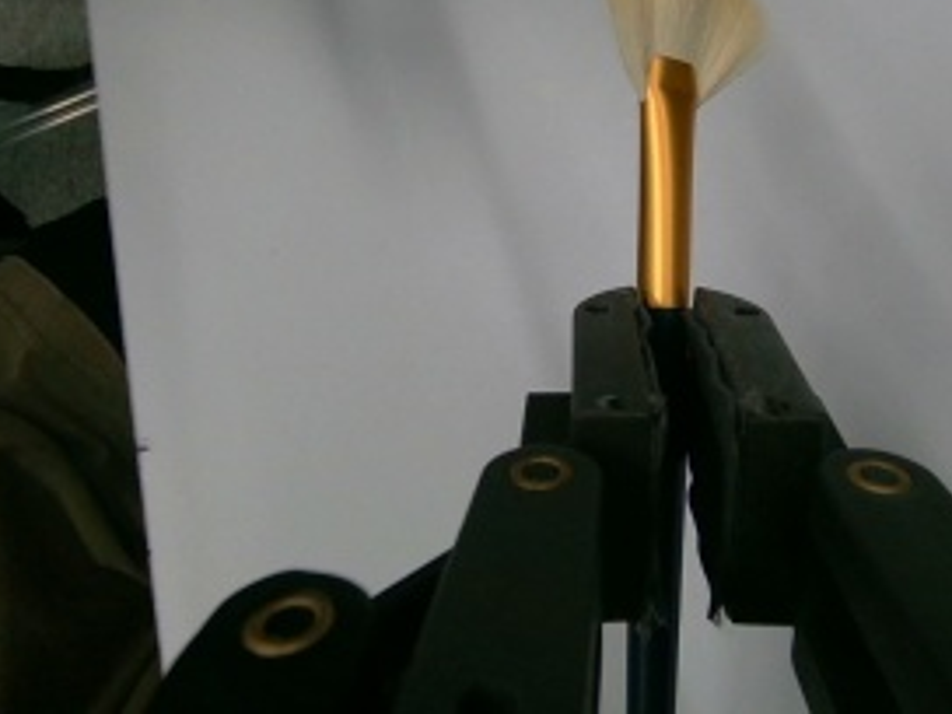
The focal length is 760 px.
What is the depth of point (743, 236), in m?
0.18
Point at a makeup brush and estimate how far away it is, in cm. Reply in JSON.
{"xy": [687, 19], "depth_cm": 9.0}
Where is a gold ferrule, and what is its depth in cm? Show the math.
Position in the image: (666, 110)
Endpoints: (663, 306), (669, 61)
Span in the image = sqrt((669 - 663)^2 + (306 - 61)^2) = 245 px
Real span: about 2.9 cm
Distance = focal length * real span / span in the image = 760 * 2.9 / 245 = 9.0 cm
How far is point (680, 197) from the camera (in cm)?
9.0
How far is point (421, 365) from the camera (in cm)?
18.1
